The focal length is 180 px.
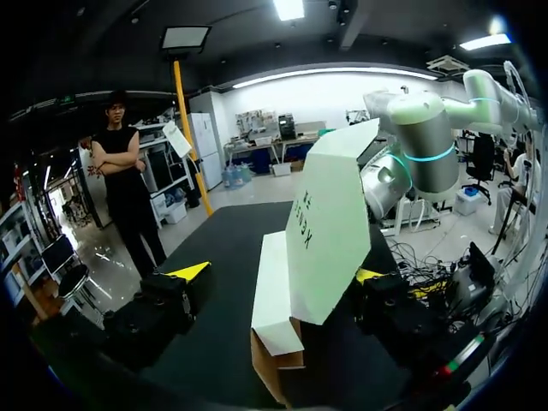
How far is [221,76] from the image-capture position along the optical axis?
395.1 centimetres

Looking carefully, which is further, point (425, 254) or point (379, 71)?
point (379, 71)

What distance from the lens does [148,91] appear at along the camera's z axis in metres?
2.770

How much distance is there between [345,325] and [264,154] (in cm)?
454.3

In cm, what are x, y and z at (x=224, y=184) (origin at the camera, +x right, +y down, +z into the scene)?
(-117.6, -38.1, 407.4)

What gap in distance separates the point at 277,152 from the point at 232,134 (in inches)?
60.68

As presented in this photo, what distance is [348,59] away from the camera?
10.593 ft

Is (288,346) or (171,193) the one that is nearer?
(288,346)

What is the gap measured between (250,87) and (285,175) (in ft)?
9.206

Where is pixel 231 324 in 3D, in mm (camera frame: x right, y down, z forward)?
(-86, 243, 285)

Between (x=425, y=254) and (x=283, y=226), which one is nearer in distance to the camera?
(x=283, y=226)

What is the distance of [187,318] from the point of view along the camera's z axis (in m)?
0.071

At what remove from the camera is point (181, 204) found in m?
2.949

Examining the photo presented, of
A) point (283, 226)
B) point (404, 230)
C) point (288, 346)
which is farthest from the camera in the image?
point (404, 230)

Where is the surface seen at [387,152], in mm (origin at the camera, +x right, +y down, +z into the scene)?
(226, -97, 306)

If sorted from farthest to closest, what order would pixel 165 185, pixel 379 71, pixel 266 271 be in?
pixel 379 71
pixel 165 185
pixel 266 271

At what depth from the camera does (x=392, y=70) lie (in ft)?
10.463

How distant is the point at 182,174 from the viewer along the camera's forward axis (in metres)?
3.426

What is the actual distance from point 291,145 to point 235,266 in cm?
431.8

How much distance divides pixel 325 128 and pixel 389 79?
2546 millimetres

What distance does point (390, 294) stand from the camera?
2.43 inches

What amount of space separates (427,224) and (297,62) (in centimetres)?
442.4

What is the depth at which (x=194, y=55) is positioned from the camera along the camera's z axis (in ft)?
9.519
